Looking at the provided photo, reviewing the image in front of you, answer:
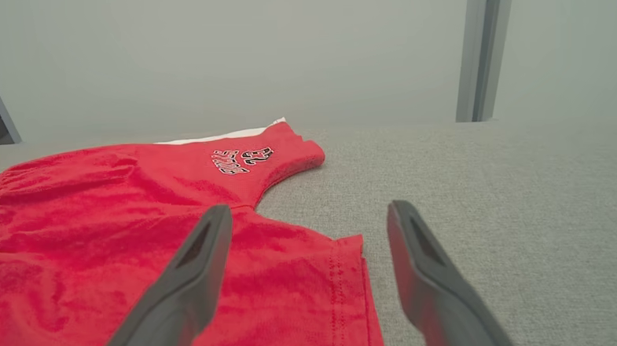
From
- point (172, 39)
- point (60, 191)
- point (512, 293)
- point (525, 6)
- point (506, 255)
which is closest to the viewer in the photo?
point (512, 293)

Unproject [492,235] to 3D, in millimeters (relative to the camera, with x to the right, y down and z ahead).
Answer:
(122, 42, 259)

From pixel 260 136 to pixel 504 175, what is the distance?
9.75 inches

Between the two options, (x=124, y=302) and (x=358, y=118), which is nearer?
(x=124, y=302)

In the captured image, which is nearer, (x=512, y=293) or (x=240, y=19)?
(x=512, y=293)

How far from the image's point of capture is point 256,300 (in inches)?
8.64

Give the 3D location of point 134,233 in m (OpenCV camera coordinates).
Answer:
(-0.121, 0.042, 0.265)

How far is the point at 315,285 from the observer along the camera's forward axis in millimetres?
217

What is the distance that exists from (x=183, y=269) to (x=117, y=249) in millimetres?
210

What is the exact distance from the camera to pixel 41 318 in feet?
0.705

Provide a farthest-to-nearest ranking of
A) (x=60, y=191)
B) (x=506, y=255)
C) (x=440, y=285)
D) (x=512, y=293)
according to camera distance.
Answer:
(x=60, y=191), (x=506, y=255), (x=512, y=293), (x=440, y=285)

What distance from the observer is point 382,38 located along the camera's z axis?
675 mm

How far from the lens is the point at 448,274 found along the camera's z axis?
7.9 cm

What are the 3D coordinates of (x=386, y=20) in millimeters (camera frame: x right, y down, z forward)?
(130, -258, 660)

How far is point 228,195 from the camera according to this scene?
313 millimetres

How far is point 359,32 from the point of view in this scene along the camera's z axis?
0.674 m

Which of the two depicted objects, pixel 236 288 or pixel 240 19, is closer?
pixel 236 288

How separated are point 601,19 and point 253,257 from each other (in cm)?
68.7

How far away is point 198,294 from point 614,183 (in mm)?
351

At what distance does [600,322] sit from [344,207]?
6.62 inches

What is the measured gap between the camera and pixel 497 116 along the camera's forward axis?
72.3cm

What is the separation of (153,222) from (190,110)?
1.813ft

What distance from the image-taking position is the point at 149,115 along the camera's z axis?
2.615 ft
